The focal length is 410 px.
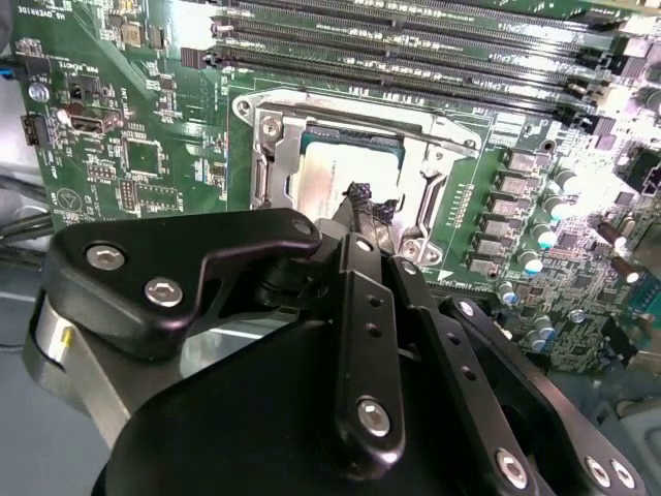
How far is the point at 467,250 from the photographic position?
195mm

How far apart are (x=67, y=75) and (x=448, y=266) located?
0.615 feet

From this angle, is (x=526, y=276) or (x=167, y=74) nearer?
(x=167, y=74)

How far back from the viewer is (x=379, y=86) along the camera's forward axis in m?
0.158

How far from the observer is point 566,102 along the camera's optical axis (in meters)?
0.154

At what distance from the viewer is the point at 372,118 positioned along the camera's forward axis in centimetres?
16.4

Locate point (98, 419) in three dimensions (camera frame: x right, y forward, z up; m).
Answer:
(-0.038, 0.067, -0.029)

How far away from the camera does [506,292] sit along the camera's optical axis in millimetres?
197

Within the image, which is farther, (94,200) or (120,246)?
(94,200)

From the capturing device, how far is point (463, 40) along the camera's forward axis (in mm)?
147

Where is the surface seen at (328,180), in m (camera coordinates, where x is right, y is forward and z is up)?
(0.000, 0.173, 0.028)

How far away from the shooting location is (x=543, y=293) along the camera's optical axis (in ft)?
0.672

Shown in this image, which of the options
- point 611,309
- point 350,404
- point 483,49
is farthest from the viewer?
point 611,309

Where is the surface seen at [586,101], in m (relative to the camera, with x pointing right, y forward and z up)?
(0.093, 0.146, 0.052)

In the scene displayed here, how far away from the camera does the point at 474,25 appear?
0.144 metres

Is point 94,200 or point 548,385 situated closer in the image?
point 548,385

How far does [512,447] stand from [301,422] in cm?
3.6

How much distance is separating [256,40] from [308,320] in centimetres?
11.4

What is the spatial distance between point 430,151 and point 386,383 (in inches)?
4.67

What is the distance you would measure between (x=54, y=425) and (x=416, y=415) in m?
0.166

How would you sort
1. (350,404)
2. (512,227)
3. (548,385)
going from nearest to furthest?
(350,404) → (548,385) → (512,227)

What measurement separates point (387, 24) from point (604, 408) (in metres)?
0.196

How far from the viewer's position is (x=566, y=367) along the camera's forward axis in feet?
0.754
